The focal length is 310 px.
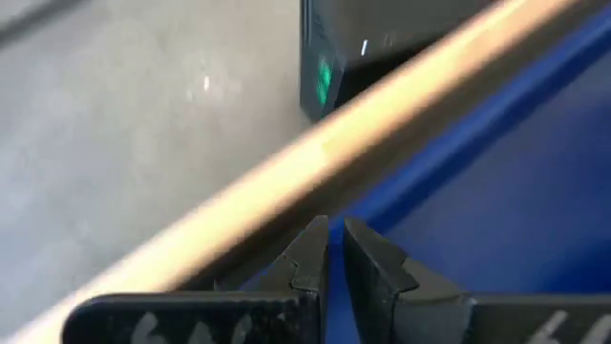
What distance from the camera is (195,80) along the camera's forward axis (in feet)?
3.53

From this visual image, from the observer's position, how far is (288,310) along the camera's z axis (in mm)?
35

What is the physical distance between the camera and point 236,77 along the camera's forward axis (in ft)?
3.55

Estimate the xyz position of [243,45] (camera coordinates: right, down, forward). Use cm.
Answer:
(-23.2, -46.7, 110.9)

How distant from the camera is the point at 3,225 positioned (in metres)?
0.95

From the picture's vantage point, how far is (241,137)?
1041mm

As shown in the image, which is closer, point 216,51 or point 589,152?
point 589,152

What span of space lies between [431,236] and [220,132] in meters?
0.96

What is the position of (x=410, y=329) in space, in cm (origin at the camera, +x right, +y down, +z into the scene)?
(1.7, 2.6, 5.2)

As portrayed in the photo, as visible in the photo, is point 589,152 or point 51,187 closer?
point 589,152

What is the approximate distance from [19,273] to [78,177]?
32.4 cm

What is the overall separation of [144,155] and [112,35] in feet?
1.56

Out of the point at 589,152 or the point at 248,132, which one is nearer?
the point at 589,152

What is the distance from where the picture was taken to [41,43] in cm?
108.5

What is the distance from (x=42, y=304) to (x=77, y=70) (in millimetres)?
767

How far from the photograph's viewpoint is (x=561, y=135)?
0.17 meters

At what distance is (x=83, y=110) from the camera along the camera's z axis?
1.04m
